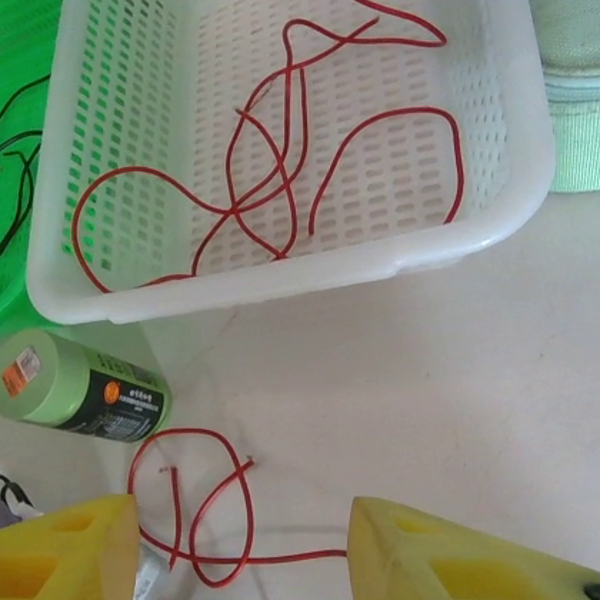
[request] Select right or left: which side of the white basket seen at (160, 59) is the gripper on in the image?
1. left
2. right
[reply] 2.
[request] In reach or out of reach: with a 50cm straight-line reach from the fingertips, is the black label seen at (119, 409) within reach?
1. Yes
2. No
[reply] 1.
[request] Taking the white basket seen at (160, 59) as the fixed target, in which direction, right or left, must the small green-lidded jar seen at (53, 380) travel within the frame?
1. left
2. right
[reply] 2.
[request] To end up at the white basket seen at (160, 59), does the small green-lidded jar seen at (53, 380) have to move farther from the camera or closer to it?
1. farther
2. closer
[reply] 1.
